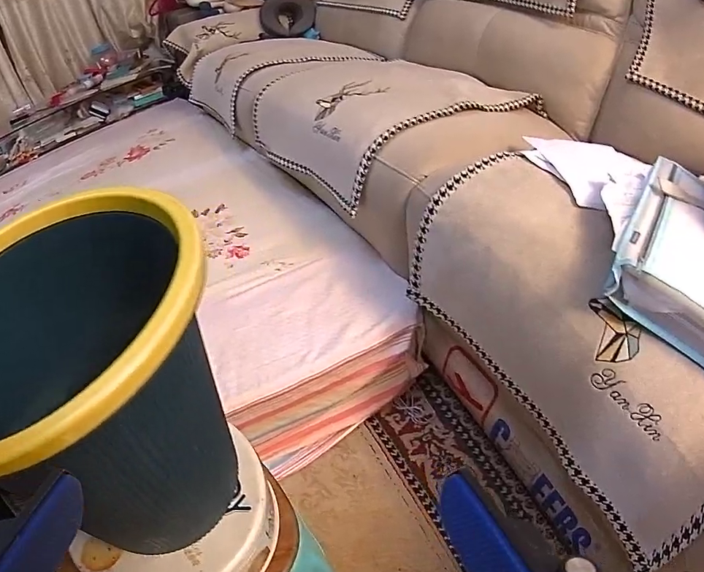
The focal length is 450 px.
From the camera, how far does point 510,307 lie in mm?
579

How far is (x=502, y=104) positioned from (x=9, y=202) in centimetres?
182.0

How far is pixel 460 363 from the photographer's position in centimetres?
80.9

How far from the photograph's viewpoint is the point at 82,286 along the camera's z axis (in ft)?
1.043

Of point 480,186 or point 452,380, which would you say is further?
point 452,380

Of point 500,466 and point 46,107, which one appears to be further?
point 46,107

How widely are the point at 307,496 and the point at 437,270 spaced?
46.7 cm

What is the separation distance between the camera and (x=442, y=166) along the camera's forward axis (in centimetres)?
75.9

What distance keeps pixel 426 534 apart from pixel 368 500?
12.9 centimetres

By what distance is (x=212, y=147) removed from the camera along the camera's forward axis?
1515mm

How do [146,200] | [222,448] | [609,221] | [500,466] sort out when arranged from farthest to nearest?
[500,466] → [609,221] → [222,448] → [146,200]

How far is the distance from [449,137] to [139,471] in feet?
2.526

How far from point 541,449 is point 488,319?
0.754 ft

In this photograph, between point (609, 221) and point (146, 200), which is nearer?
point (146, 200)

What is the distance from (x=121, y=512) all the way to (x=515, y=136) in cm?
91.4

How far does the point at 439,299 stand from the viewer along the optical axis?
0.722 metres

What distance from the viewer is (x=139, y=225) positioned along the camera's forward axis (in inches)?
11.26

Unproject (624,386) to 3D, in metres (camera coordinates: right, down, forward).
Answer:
(0.316, 0.096, 0.434)

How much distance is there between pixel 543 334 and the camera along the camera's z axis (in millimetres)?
531

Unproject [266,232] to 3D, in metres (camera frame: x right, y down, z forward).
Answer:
(-0.200, -0.129, 1.061)

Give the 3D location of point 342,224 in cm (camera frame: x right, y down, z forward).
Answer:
(-1.9, -14.6, 106.6)

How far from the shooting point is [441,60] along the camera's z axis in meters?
1.239

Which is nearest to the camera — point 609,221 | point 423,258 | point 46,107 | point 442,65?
point 609,221
